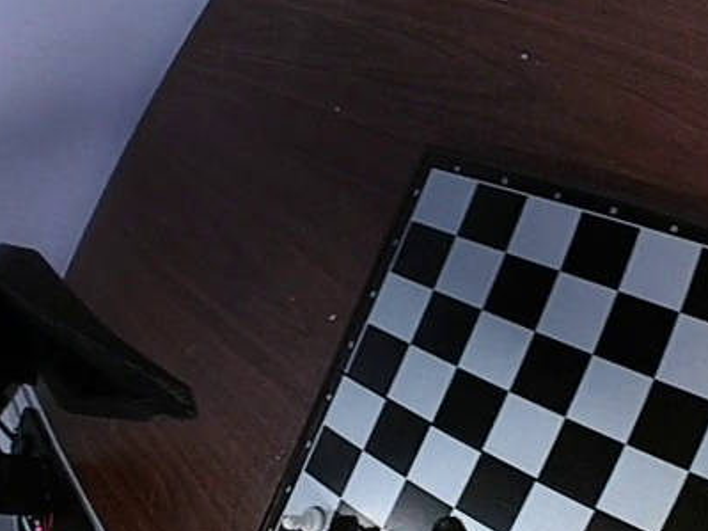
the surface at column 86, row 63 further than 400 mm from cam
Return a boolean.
true
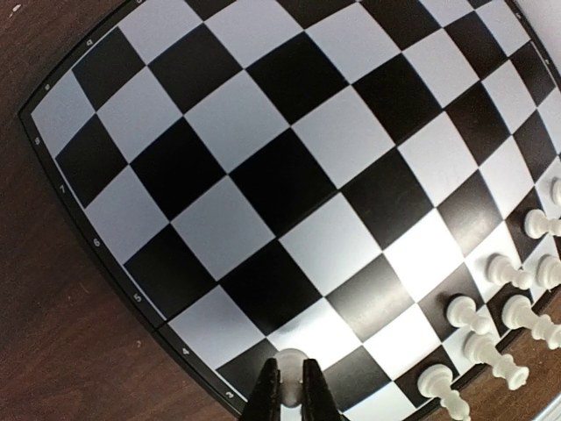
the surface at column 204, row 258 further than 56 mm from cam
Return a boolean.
true
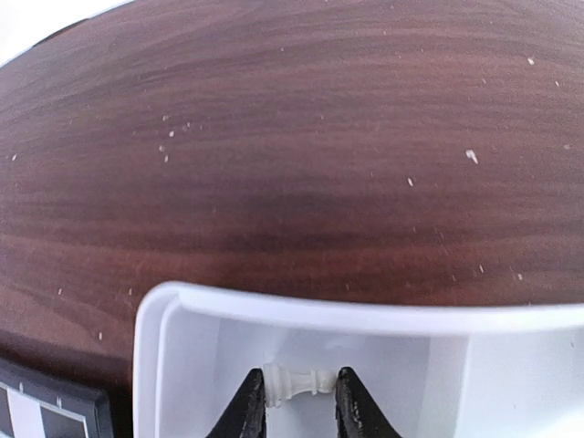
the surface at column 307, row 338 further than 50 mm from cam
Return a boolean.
true
